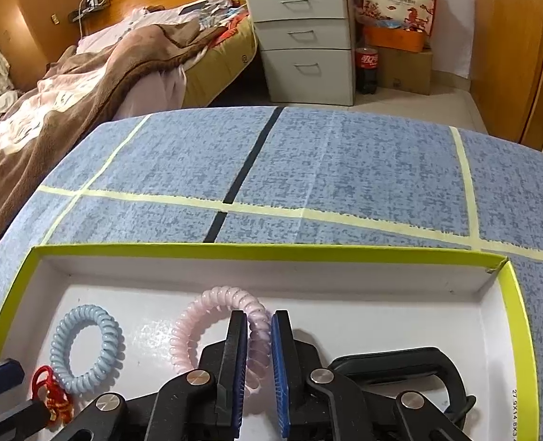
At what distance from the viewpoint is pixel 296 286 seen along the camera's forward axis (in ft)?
0.442

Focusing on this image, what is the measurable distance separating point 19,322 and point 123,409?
0.151 m

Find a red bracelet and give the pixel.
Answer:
(54, 398)

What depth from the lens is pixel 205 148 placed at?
23.2 centimetres

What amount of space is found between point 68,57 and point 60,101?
3.819 ft

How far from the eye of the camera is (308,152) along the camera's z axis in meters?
0.204

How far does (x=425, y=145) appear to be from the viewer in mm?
192

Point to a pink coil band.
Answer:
(188, 332)

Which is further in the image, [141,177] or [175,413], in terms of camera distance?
[141,177]

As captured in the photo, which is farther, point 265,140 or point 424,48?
point 424,48

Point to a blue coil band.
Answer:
(88, 311)

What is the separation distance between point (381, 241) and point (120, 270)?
0.479ft

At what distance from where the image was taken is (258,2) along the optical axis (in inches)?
35.67

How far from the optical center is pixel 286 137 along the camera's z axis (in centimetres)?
22.1

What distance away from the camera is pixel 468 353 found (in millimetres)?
101

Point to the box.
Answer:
(259,251)

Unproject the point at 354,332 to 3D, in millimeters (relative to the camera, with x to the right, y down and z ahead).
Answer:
(37, 49, 119)

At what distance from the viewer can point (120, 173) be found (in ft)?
0.774

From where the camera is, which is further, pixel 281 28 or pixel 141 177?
pixel 281 28

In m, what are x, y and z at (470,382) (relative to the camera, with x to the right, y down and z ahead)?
(0.090, 0.069, 0.092)

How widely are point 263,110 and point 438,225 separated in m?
0.179
